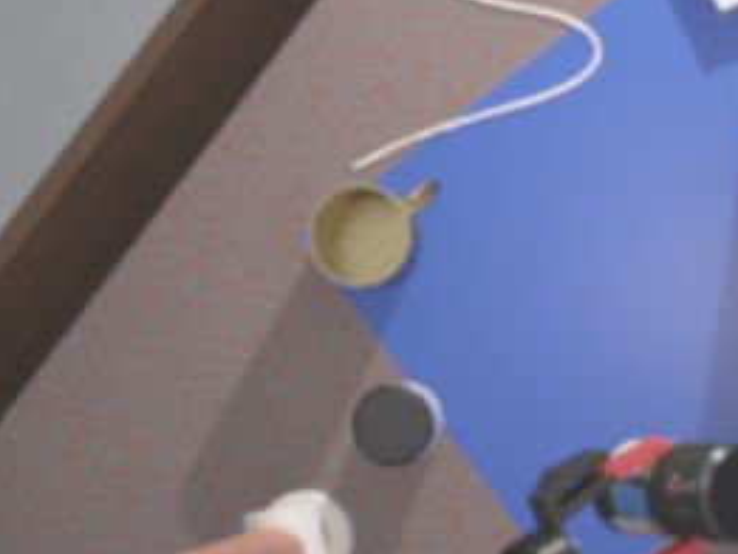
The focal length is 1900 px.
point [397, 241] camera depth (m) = 1.7
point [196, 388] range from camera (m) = 1.7
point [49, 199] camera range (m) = 1.6
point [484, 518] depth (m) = 1.6
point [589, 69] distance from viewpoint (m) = 1.7
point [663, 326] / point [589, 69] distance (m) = 0.2
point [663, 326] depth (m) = 1.6
